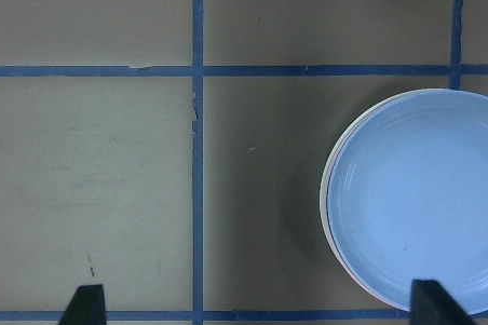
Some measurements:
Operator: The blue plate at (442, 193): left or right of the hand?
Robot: right
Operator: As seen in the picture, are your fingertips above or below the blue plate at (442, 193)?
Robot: below
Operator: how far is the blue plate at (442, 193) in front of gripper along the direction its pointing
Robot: ~31.5cm
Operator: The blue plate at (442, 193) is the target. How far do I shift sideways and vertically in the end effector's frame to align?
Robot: right 20.1cm, down 5.4cm
